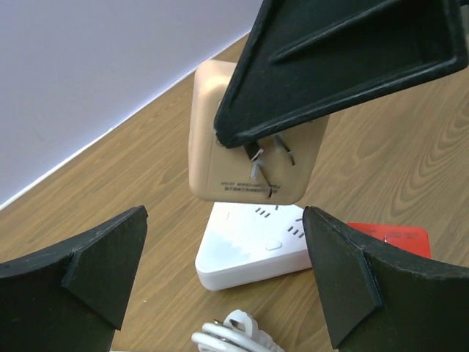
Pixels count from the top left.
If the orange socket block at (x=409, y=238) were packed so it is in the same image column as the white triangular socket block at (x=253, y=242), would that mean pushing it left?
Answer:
yes
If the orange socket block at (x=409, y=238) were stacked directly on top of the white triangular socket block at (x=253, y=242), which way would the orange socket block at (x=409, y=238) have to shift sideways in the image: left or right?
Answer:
left
